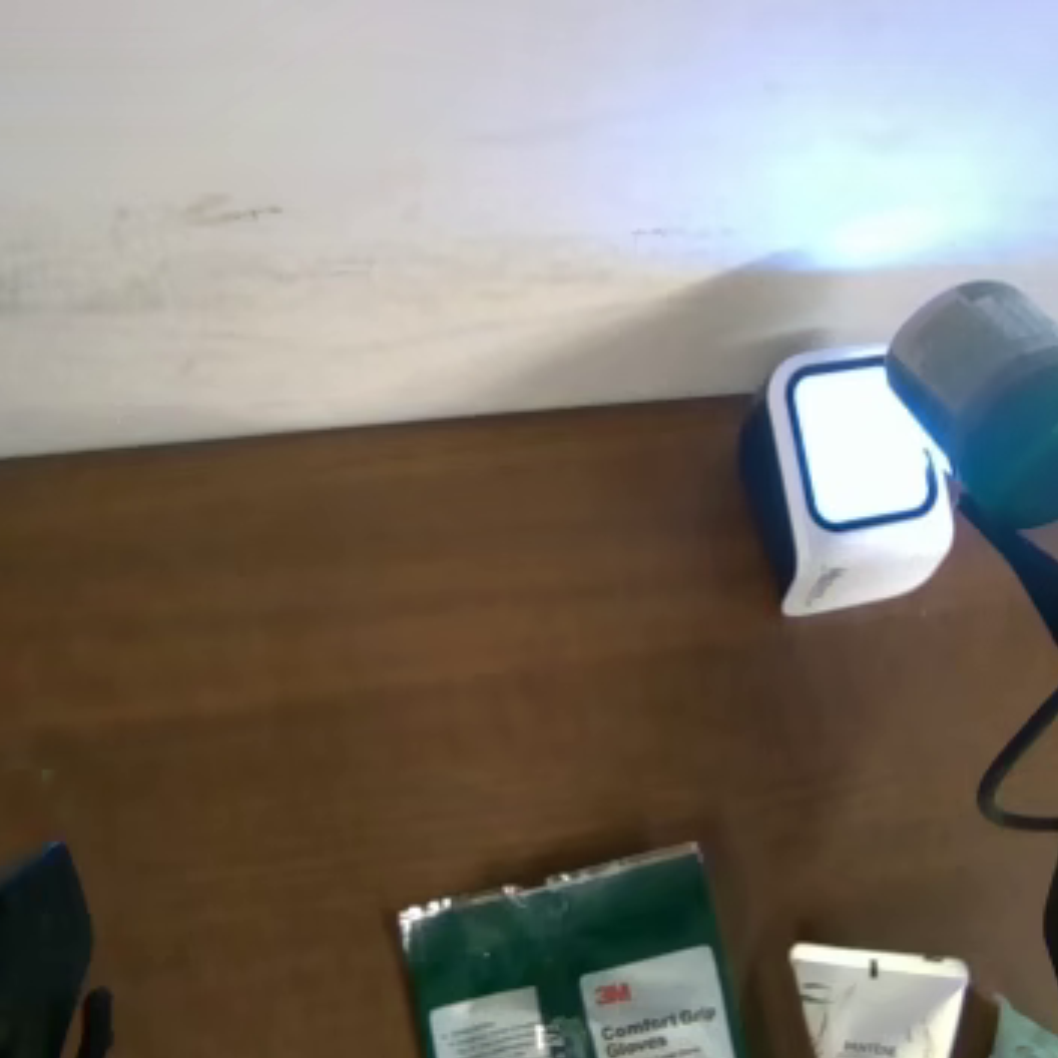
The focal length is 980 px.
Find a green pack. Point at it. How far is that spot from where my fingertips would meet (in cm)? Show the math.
Where the fingertips would meet: pixel (563, 890), depth ≈ 9.5 cm
Green pack: pixel (566, 972), depth ≈ 43.7 cm
Forward = object depth − fingertip depth = 43.7 − 9.5 = 34.2 cm
Right of the fingertips ≈ -0.2 cm
Down from the fingertips ≈ 15.8 cm
Straight-line distance = √(forward² + right² + down²) = √(34.2² + (-0.2)² + 15.8²) = 37.7 cm
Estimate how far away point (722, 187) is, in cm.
42.4
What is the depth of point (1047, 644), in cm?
55.6
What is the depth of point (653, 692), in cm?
51.6
